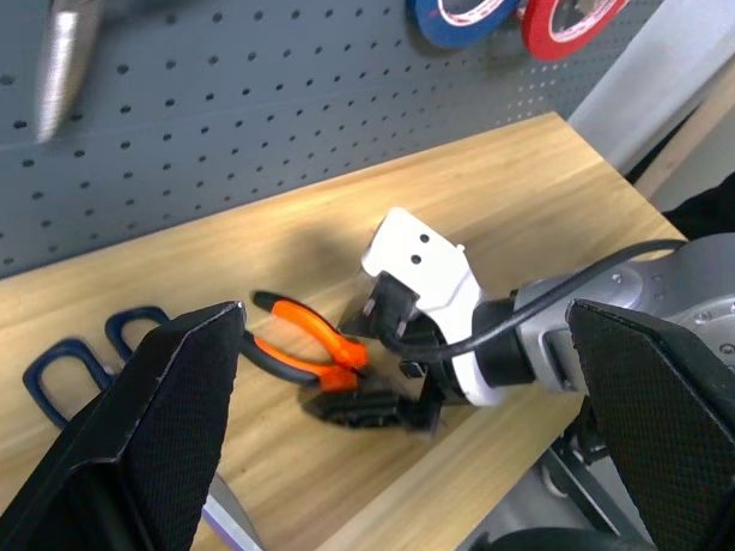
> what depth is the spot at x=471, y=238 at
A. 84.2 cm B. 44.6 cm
B
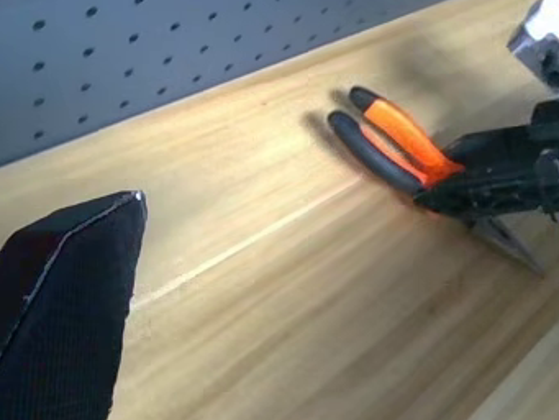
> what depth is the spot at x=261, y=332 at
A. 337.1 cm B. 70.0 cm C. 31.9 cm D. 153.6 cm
C
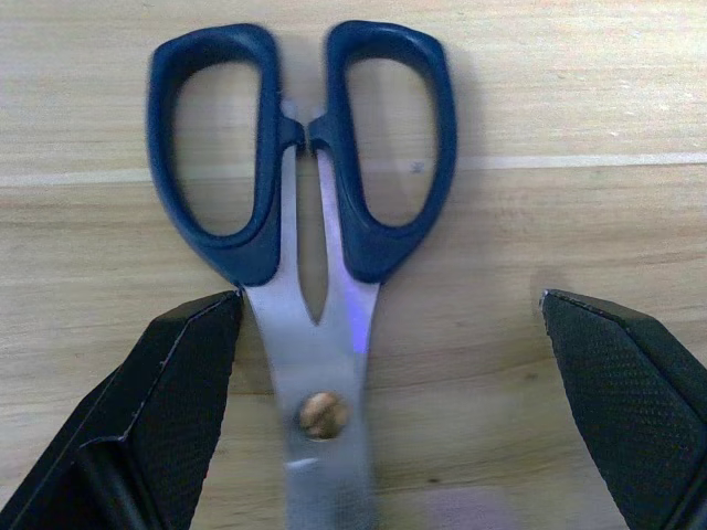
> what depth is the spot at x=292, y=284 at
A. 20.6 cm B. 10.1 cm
B
